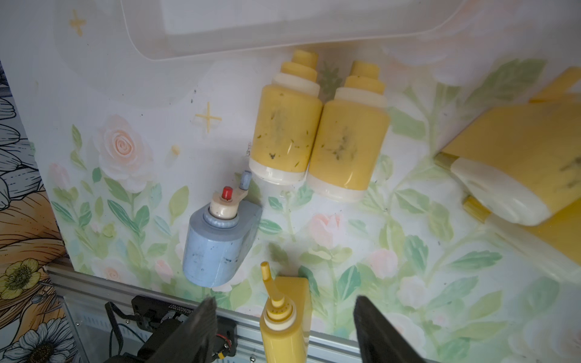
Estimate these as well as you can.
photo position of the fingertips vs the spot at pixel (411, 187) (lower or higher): Lower.
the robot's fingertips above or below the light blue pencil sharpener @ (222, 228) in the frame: Below.
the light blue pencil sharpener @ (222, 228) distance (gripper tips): 11.8 cm.
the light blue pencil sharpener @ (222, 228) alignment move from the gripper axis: Left by 6.1 cm, down by 3.2 cm.
